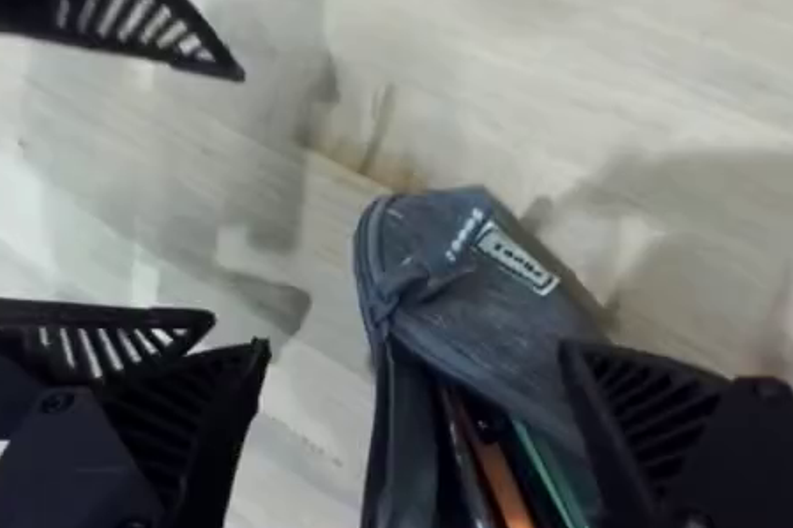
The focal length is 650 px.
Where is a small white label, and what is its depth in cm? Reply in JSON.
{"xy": [495, 244], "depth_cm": 26.0}
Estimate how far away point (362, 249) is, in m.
0.237
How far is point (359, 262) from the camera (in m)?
0.237
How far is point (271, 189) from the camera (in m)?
0.333
